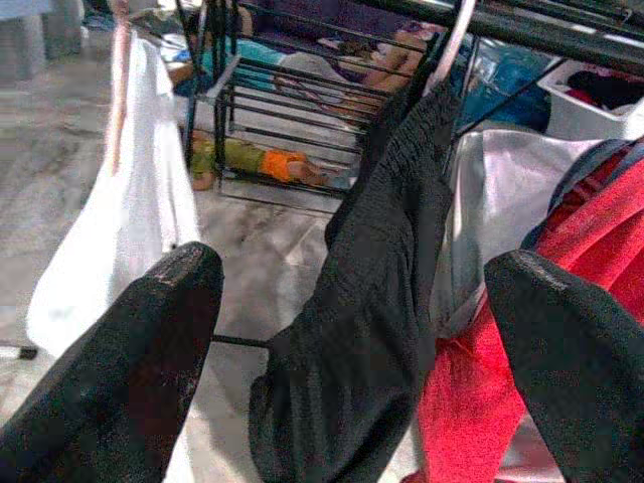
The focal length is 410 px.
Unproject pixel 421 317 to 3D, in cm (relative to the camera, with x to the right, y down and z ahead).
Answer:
(7.4, 6.2, 31.3)

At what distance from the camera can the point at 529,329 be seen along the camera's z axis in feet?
0.276

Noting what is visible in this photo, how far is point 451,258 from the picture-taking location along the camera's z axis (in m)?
0.453

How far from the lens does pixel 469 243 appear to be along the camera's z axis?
1.419 ft

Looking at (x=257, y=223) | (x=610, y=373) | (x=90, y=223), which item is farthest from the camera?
(x=257, y=223)

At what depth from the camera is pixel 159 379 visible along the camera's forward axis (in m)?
0.068

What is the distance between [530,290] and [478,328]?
376mm

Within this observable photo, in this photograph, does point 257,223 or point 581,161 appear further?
point 257,223

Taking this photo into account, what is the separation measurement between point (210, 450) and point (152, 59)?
2.203 ft

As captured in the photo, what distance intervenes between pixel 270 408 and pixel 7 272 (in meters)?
0.908

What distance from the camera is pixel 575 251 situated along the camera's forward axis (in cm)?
34.4

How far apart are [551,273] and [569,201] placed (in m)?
0.329

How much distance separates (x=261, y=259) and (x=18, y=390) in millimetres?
609

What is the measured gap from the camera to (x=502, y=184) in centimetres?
38.8

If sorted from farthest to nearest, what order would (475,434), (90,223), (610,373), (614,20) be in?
(475,434)
(90,223)
(614,20)
(610,373)

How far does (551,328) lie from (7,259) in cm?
119.3

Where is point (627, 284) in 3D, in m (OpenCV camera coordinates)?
(0.242, 0.038, 0.327)

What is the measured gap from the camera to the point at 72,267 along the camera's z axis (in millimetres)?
317

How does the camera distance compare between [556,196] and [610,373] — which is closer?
[610,373]

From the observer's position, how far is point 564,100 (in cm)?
92.0

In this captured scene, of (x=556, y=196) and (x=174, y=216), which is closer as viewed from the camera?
(x=556, y=196)

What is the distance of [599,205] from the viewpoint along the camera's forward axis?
1.091 feet

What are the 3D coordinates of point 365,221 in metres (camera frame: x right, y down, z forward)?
(0.029, -0.010, 0.282)
